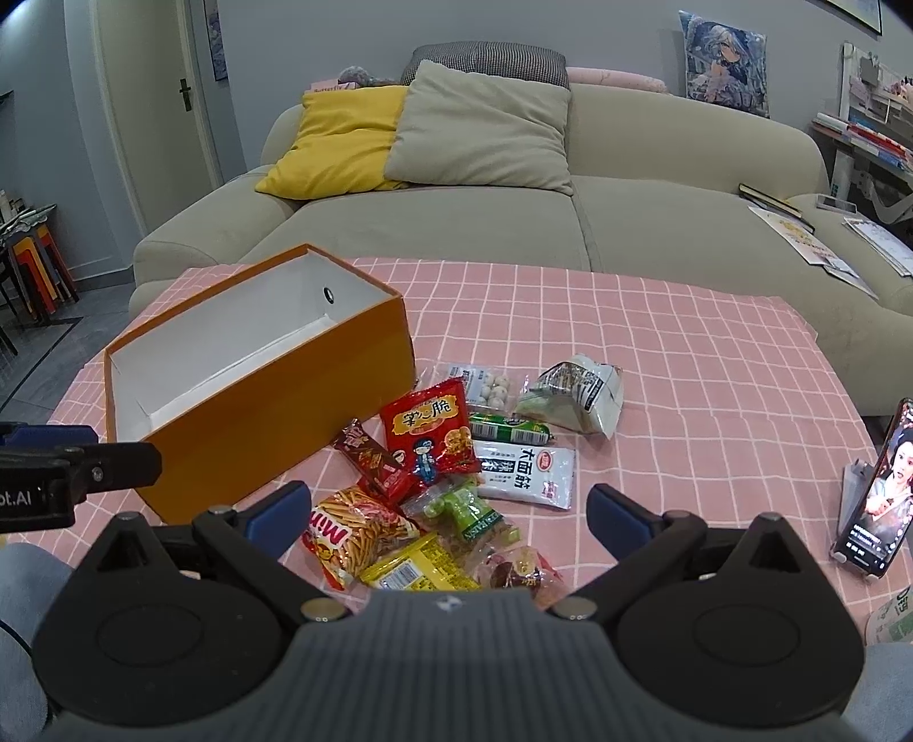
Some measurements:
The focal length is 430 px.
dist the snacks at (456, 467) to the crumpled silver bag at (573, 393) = 13 centimetres
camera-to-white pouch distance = 36 centimetres
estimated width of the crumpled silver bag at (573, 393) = 9 centimetres
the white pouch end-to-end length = 8 centimetres
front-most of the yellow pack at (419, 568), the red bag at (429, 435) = the yellow pack
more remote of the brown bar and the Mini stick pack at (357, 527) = the brown bar
